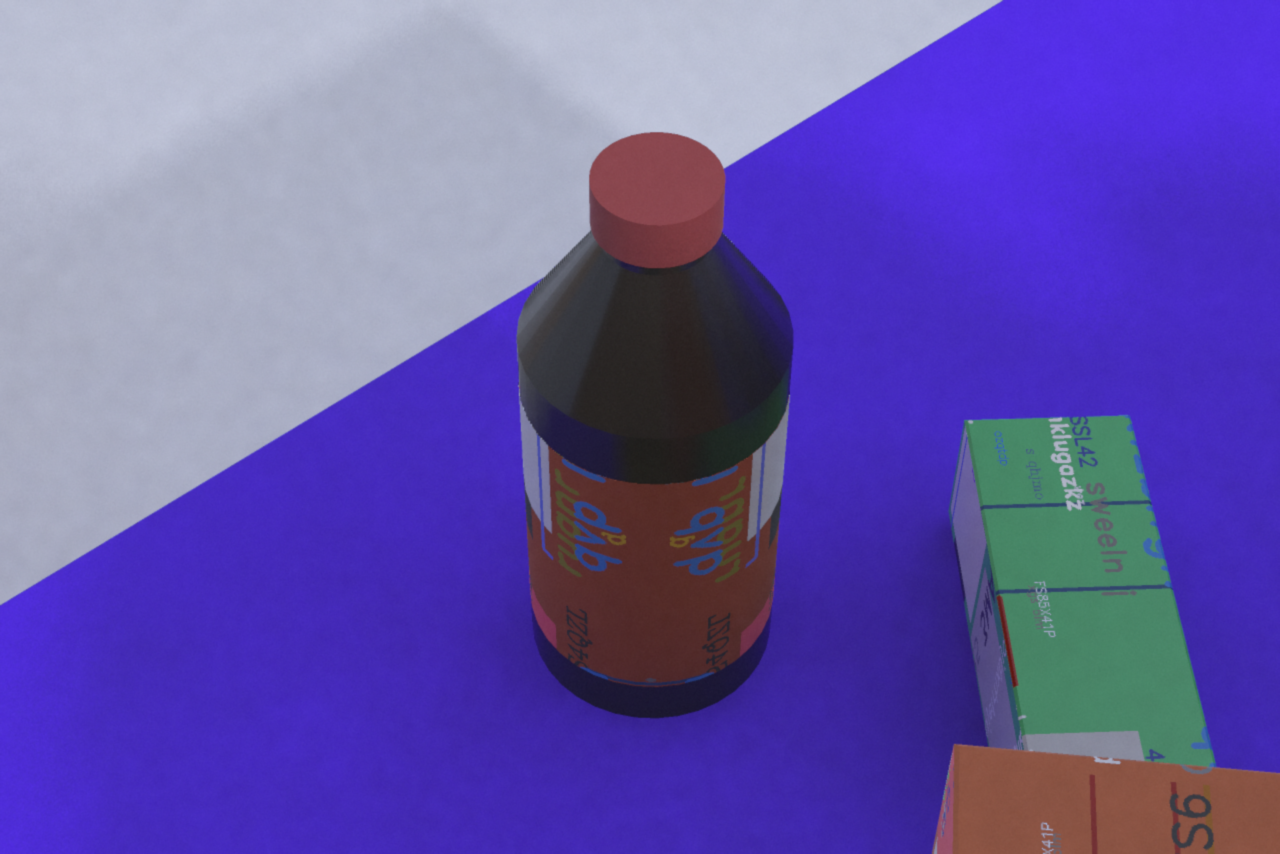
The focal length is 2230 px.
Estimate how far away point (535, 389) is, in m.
0.515
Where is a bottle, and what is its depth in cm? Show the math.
Position in the image: (653, 440)
Endpoints: (521, 425), (786, 425)
Apparent span = 786 − 521 = 265 px
Physical span ≈ 6.3 cm
Depth = focal length × physical span / apparent span = 2230 × 6.3 / 265 = 53.0 cm
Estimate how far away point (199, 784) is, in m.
0.577
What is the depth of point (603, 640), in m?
0.569
